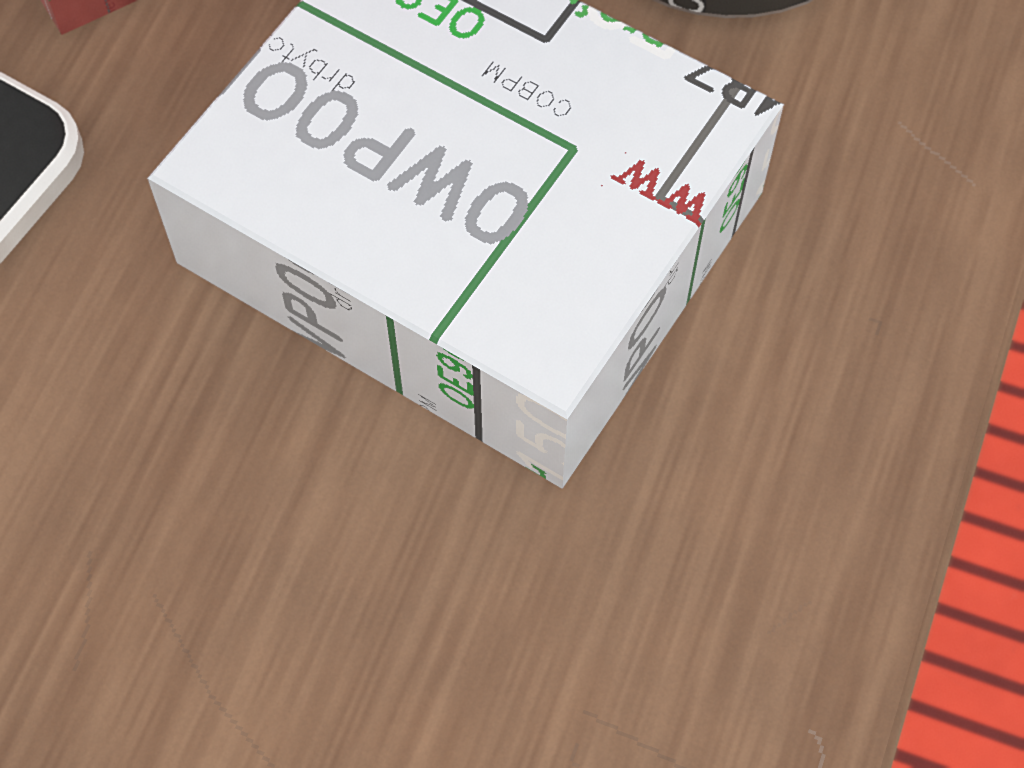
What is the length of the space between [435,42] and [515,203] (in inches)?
1.47

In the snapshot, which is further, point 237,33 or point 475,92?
point 237,33

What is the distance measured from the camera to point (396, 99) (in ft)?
1.02

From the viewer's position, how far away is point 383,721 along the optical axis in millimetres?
292

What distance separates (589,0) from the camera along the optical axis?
1.176 ft

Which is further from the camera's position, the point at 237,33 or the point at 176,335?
the point at 237,33

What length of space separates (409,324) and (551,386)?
0.03 m

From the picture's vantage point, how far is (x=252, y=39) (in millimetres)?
354

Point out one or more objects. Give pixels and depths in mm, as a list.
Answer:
- box (472, 202): 300 mm

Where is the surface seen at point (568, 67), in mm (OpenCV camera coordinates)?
(10, -57, 313)

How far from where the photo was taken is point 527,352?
28.7 cm

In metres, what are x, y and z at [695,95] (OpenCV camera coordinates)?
(0.033, -0.052, 0.310)

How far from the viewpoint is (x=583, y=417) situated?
11.57 inches

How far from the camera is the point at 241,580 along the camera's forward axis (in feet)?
0.99

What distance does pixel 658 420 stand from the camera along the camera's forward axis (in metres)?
0.32

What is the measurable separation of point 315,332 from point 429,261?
33 millimetres

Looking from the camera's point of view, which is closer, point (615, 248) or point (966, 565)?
point (615, 248)
